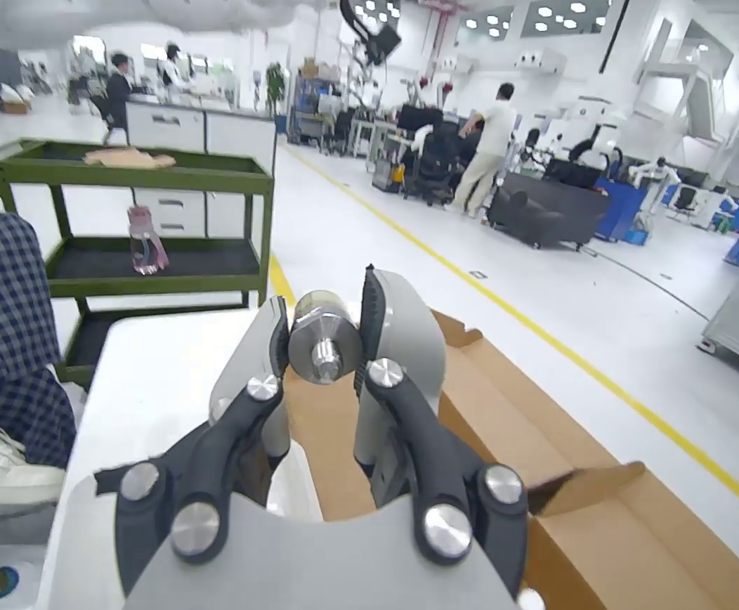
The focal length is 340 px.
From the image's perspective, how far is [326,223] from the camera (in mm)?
2826

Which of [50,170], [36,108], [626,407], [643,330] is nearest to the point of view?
[50,170]

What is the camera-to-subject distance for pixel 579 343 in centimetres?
190.1

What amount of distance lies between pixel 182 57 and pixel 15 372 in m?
6.027

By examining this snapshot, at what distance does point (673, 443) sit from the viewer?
1.369 meters

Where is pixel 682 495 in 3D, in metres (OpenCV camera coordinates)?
(1.088, 0.662, 1.160)

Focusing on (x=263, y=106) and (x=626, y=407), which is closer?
(x=626, y=407)

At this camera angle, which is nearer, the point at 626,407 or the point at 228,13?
the point at 228,13

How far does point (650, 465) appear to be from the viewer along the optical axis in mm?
1258

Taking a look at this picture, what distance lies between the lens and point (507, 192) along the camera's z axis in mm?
3456

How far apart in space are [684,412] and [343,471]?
1.882 m

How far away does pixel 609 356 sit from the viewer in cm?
183.9

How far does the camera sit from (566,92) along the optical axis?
447.6 centimetres

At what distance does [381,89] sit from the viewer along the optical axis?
17.713 ft

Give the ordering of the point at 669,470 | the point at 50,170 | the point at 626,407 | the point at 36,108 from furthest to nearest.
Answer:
the point at 36,108 → the point at 626,407 → the point at 669,470 → the point at 50,170

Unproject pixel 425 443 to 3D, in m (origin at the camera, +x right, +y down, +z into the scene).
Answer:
(0.012, 0.031, 0.075)

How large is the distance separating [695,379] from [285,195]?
3.388m

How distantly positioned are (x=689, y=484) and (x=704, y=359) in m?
1.180

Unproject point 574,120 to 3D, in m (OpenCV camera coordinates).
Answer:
(1.886, -1.696, 3.099)

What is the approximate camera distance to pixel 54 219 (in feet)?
6.480

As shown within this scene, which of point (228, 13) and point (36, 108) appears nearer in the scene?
point (228, 13)

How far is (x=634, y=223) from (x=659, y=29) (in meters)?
2.086

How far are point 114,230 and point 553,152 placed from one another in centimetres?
391.1
